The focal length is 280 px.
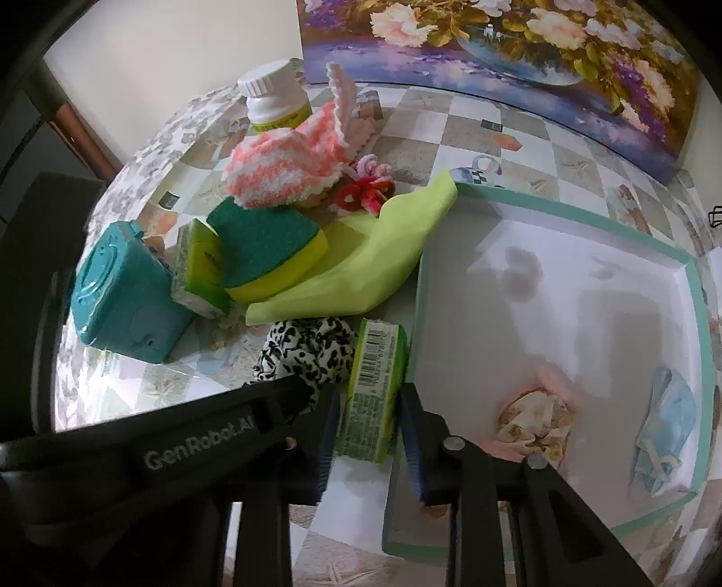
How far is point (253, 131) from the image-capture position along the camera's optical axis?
0.277 metres

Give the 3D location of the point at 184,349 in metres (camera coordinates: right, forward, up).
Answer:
(-0.145, 0.187, -0.025)

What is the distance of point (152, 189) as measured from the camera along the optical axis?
0.279m

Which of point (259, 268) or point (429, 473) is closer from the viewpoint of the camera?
point (429, 473)

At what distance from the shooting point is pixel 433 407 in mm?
150

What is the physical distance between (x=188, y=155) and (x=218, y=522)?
377mm

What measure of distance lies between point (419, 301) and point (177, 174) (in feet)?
1.058

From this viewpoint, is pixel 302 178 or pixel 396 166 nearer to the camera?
pixel 302 178

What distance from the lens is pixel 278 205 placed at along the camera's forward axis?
178 mm

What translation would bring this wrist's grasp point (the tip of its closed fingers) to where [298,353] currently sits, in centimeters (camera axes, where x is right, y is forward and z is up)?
(-3.8, 1.8, 1.7)

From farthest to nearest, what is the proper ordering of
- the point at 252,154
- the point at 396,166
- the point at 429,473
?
the point at 396,166 → the point at 252,154 → the point at 429,473

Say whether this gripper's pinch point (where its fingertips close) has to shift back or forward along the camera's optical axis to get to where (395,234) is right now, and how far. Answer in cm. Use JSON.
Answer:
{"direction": "forward", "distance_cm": 3.1}

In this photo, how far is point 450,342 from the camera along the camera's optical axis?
0.529 feet

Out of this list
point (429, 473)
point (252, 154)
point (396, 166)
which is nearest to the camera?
point (429, 473)

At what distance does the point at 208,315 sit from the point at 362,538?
185 millimetres

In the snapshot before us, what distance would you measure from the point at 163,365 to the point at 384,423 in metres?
0.193

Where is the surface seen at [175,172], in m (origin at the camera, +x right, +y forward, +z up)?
(-0.233, 0.245, 0.178)

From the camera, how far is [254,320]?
0.540 ft

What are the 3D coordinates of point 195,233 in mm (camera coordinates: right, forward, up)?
(-122, 164, 61)

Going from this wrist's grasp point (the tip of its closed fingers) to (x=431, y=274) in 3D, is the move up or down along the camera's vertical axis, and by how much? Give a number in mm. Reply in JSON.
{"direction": "up", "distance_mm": 65}

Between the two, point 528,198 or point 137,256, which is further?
point 528,198

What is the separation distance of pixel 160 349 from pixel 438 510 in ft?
0.735

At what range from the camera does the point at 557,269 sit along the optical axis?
167 mm

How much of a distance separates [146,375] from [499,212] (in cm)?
32.1

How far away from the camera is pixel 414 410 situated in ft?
0.315

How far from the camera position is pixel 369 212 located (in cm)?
19.9

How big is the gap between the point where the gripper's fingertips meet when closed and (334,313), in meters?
0.054
